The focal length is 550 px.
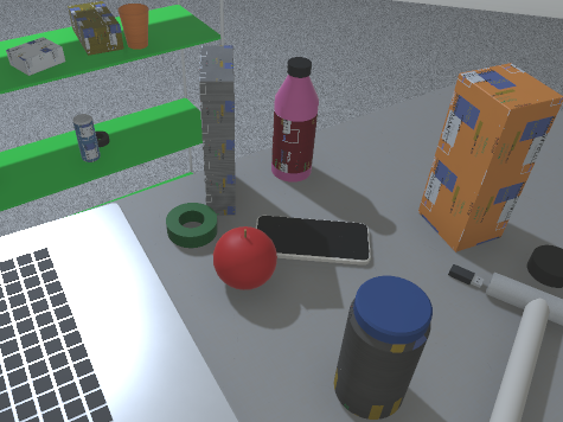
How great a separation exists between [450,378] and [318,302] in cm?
15.8

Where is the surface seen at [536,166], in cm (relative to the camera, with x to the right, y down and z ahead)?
(38.0, -6.6, 82.8)

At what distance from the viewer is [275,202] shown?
28.99 inches

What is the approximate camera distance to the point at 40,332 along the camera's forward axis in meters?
0.546

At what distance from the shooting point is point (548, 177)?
80.9 cm

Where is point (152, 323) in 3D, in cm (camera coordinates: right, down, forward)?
(-13.4, 11.6, 56.3)

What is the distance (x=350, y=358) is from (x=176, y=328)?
192 mm

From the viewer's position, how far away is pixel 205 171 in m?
0.661

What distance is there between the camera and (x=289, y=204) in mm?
734

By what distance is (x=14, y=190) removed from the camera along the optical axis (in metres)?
1.477

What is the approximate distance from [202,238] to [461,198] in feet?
1.020

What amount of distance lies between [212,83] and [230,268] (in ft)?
0.647

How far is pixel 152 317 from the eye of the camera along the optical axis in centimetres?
56.9

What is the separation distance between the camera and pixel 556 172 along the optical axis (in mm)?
819
